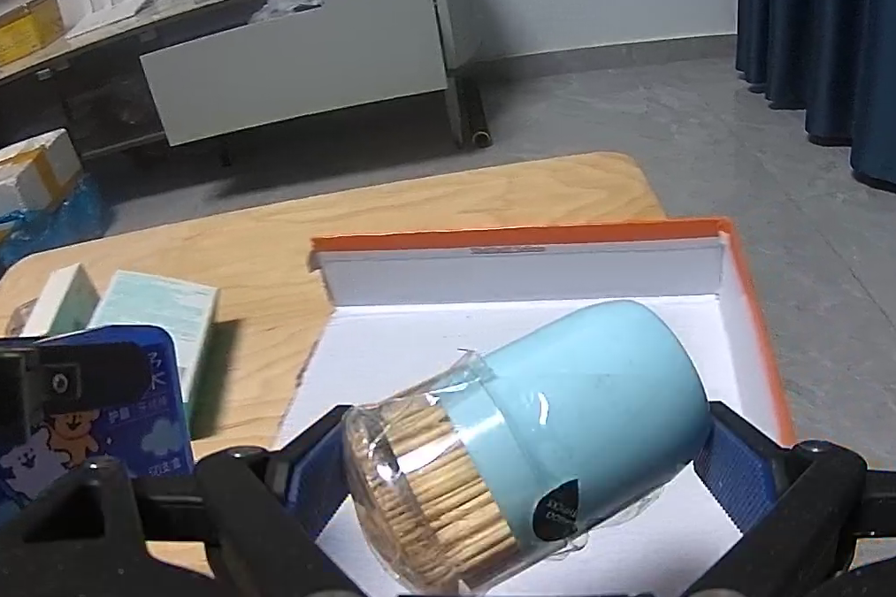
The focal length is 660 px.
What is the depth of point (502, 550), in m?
0.10
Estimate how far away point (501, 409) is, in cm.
10.9
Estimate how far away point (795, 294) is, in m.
0.96
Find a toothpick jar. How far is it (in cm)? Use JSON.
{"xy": [522, 438], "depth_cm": 10.7}
